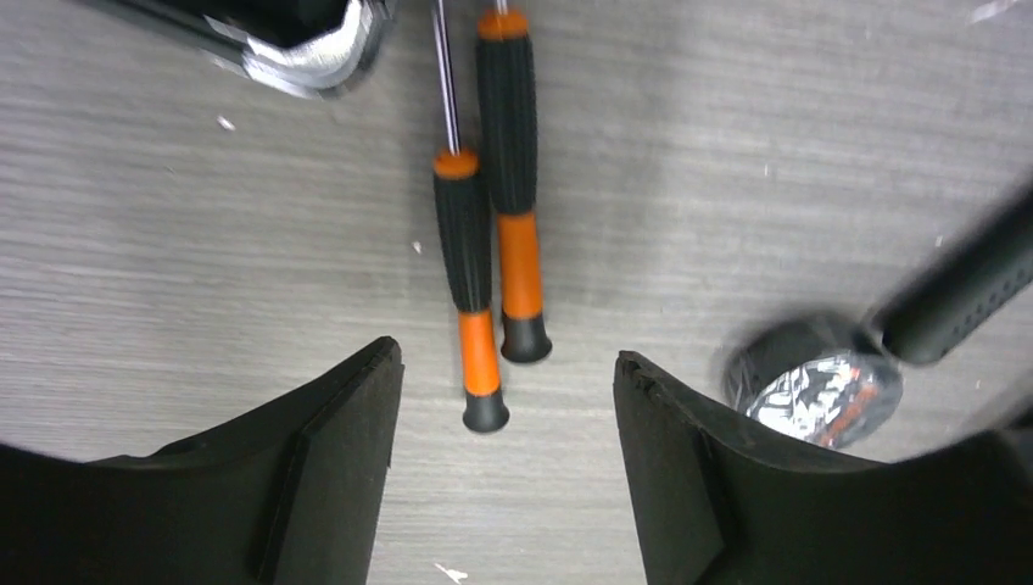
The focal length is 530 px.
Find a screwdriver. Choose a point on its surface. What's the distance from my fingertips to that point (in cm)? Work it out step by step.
Where the fingertips would meet: pixel (505, 358), depth: about 14.9 cm
Screwdriver: pixel (461, 198), depth: about 13.1 cm
Forward = object depth - fingertip depth = 13.1 - 14.9 = -1.8 cm
Right of the fingertips: about -1.1 cm
Down from the fingertips: about -4.2 cm
Straight-line distance = sqrt(forward^2 + right^2 + down^2) = sqrt((-1.8)^2 + (-1.1)^2 + (-4.2)^2) = 4.7 cm
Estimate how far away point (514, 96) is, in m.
0.116
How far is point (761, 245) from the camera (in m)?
0.158
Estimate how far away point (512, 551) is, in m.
0.253
